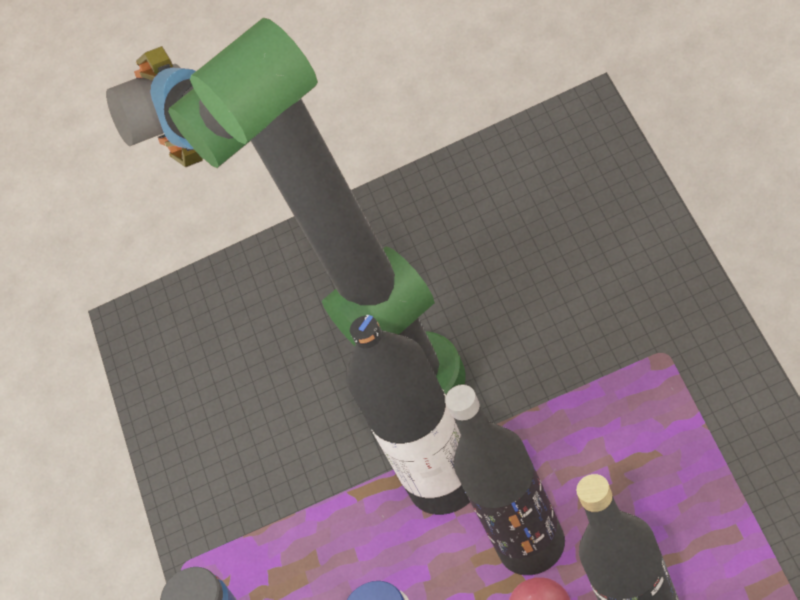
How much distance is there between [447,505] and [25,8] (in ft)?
7.975

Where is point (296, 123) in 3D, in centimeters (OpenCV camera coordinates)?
(-10.3, -17.6, 193.5)

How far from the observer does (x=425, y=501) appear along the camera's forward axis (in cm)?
216.7

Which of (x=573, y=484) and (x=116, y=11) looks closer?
(x=573, y=484)

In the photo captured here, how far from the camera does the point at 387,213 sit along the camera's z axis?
8.117 ft

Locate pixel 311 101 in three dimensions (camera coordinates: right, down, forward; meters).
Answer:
(-0.175, -0.393, 3.842)

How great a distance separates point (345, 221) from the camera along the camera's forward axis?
6.679ft

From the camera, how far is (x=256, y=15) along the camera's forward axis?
158.86 inches

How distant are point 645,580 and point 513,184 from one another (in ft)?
2.328

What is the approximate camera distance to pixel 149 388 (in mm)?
2419

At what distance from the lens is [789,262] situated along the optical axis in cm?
329.0

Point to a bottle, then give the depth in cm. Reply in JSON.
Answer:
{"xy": [406, 414], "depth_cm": 202.5}

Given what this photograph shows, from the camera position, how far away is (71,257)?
378.3 cm

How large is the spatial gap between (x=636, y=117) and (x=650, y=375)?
143.3 centimetres

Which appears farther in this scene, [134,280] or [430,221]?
[134,280]

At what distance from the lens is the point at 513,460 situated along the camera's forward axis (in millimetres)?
1961

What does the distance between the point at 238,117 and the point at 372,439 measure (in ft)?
1.773

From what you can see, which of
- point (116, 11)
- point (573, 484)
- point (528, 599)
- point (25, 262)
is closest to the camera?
point (528, 599)
